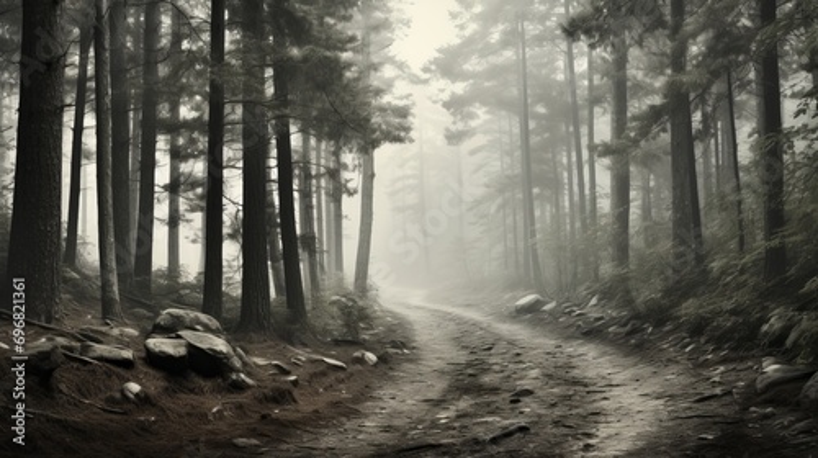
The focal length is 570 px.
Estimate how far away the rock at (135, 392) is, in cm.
657.4
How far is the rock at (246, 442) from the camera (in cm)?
596.7
